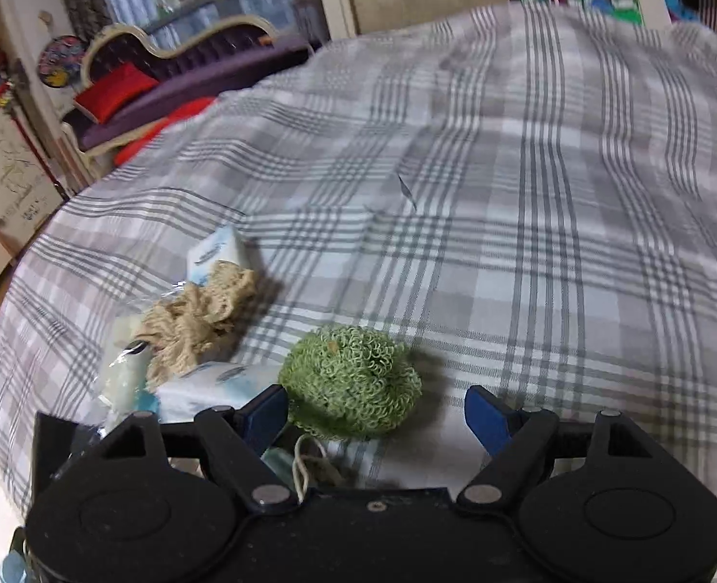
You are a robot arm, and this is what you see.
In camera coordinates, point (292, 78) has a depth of 47.0cm.
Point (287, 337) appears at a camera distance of 23.6cm.
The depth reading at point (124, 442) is 6.9cm.
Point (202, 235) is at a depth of 34.0cm.
